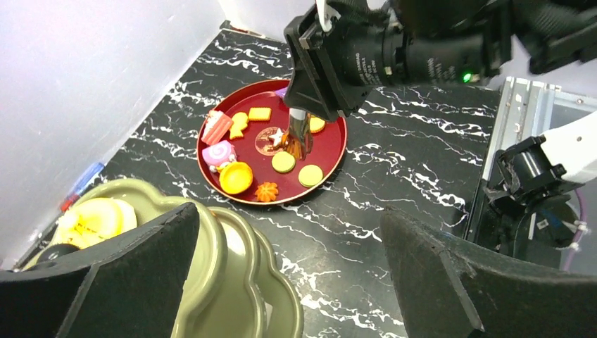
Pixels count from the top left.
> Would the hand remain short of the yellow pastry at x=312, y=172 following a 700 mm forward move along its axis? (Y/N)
N
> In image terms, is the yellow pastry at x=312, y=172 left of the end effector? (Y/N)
N
